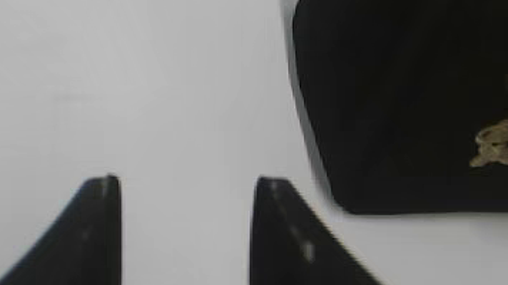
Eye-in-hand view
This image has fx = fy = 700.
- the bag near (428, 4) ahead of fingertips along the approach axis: 13.0 centimeters
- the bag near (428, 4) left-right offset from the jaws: Right: 8.4 centimeters
